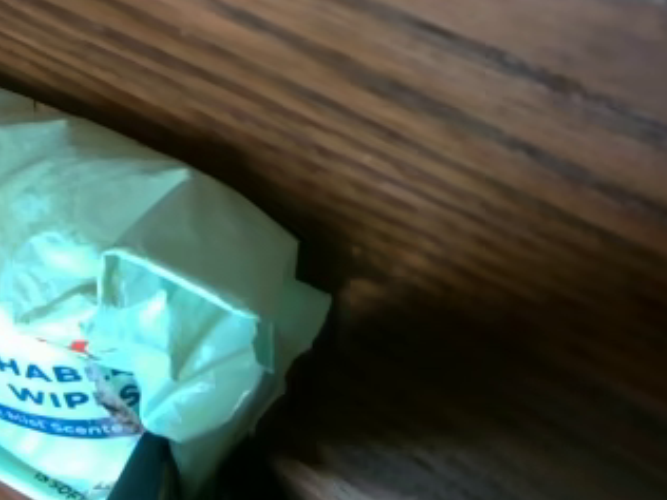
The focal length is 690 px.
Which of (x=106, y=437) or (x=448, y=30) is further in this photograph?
(x=106, y=437)

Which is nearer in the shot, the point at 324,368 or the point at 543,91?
the point at 543,91

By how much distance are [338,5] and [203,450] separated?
5.0 centimetres

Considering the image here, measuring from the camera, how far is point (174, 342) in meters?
0.073

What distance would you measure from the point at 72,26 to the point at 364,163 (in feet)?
0.139

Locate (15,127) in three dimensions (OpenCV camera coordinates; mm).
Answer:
(-41, -16, 83)

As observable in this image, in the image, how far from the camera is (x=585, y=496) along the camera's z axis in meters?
0.076

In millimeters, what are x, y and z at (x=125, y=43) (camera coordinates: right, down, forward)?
(-25, -25, 79)

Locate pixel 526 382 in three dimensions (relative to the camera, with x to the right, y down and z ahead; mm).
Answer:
(19, 13, 73)

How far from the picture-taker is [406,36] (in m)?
0.062

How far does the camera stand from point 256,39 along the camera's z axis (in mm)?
69

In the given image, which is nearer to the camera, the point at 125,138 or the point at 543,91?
the point at 543,91

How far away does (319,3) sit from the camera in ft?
0.210

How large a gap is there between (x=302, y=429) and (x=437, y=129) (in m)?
0.049

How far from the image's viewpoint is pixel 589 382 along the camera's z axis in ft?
0.229

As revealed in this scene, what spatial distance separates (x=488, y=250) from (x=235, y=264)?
25 millimetres

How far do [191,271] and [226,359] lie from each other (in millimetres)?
10

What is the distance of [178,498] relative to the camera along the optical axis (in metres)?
0.081

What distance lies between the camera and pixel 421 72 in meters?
0.063

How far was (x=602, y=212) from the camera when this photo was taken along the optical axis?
0.061m
